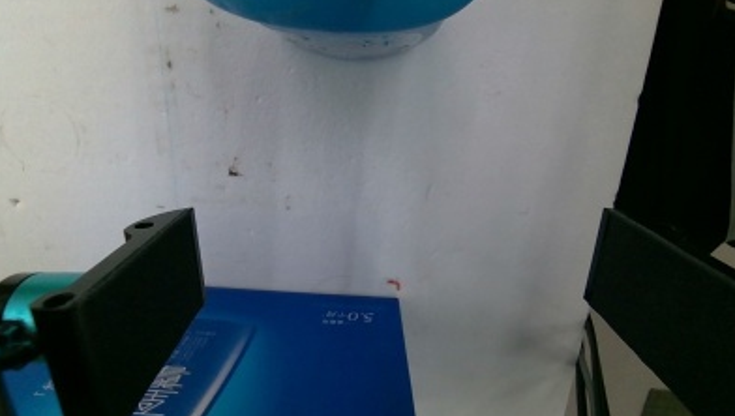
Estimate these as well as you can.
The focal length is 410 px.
distance from camera to pixel (351,89): 25 centimeters
camera range to pixel (456,167): 27 centimeters
camera range to pixel (615,75): 25 centimeters
pixel (645,156) camera range: 28 centimeters
